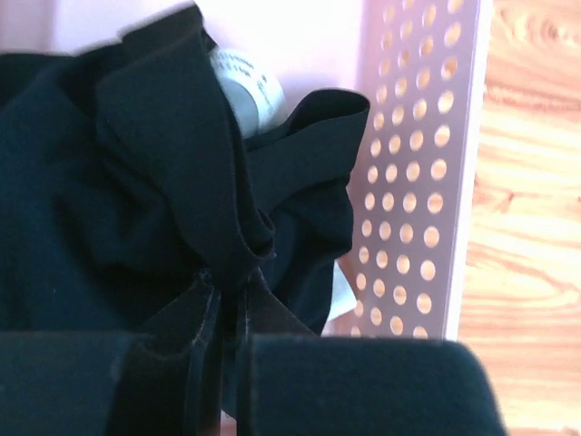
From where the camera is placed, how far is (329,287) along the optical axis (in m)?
0.204

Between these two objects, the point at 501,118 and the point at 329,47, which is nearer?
the point at 329,47

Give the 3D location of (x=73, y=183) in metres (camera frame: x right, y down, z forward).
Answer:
(-0.068, -0.011, 0.116)

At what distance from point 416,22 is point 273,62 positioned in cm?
7.5

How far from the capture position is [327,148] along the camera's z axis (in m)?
0.198

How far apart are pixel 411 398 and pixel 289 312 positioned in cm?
6.1

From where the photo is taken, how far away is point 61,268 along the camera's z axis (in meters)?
0.109

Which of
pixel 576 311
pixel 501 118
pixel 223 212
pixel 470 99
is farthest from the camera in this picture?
pixel 576 311

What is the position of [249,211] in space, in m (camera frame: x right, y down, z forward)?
(-0.013, -0.002, 0.119)

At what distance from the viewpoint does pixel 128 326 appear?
0.384 ft

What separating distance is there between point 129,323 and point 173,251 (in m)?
0.026

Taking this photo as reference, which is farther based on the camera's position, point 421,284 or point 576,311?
point 576,311

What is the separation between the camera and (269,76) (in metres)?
0.184

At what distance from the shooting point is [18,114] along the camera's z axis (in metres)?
0.113

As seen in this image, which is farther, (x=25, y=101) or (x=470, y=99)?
(x=470, y=99)

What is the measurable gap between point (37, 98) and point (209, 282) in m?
0.082

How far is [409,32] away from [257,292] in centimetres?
16.8

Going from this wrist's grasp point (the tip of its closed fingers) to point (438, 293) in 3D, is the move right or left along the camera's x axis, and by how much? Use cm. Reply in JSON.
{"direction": "right", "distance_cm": 8.3}

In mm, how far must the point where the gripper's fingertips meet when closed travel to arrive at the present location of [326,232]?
61

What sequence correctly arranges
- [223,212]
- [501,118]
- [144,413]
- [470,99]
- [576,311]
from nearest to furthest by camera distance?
[144,413], [223,212], [470,99], [501,118], [576,311]

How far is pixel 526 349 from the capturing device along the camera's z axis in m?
0.303

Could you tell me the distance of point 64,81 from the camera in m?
0.128

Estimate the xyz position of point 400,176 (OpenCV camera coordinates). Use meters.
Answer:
(0.054, -0.021, 0.200)

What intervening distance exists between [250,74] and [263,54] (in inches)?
1.81

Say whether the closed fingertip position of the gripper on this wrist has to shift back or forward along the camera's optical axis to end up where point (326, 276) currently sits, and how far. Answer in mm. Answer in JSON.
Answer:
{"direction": "forward", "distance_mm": 53}

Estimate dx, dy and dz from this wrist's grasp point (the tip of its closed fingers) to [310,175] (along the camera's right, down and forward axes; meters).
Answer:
(0.031, -0.040, 0.047)

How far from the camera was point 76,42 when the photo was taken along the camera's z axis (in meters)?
0.179
